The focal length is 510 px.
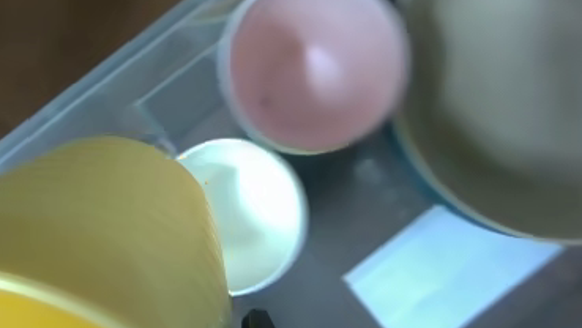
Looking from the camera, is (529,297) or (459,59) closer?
(459,59)

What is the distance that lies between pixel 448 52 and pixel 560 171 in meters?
0.10

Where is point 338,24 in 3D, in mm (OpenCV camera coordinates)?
(20, -61, 227)

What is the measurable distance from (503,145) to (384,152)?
72mm

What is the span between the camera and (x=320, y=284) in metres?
0.34

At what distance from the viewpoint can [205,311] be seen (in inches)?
3.41

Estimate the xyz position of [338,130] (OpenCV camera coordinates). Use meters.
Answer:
(0.019, -0.015, 0.224)

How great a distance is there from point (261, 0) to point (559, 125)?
0.21m

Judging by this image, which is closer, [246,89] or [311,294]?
[246,89]

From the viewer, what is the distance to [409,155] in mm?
253

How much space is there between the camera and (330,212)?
1.135 feet

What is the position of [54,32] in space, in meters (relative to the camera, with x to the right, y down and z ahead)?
(-0.166, -0.093, 0.340)

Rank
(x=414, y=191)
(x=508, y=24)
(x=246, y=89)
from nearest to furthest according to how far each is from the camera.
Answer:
(x=246, y=89)
(x=508, y=24)
(x=414, y=191)

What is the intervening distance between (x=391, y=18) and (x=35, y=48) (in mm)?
252

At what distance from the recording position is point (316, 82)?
23.7cm

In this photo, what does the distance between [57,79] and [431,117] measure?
0.25 m

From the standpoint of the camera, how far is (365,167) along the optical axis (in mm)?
348

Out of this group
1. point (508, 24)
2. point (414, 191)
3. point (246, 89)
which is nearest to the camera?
point (246, 89)

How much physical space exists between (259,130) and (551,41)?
0.20 metres

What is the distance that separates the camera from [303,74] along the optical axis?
238mm

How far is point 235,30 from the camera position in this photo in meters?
0.22

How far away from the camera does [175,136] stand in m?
0.34
